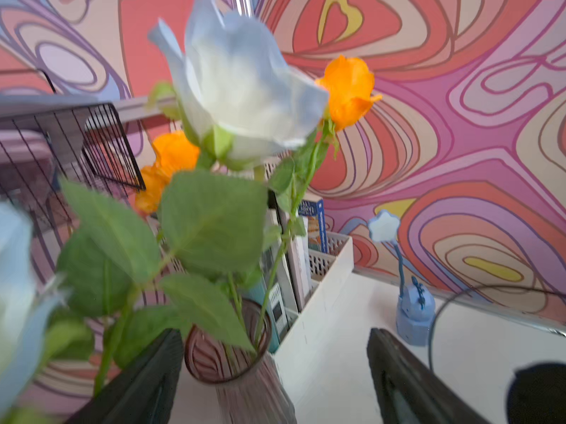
Guess how far point [437, 326] is from the lens.
=> 46.5 centimetres
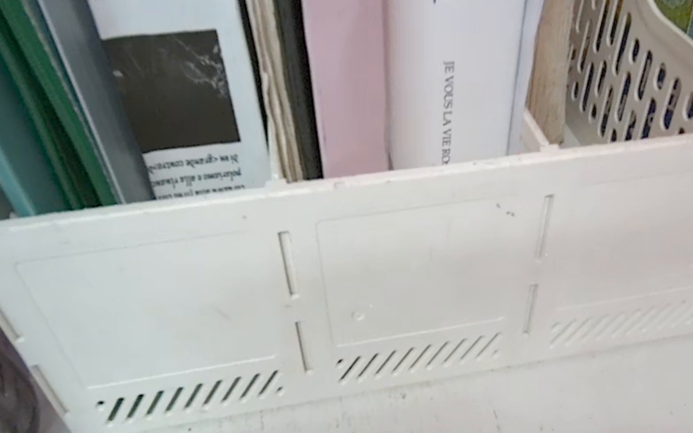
Guess how far point [457, 148] is from the lens.
=> 19.7 centimetres
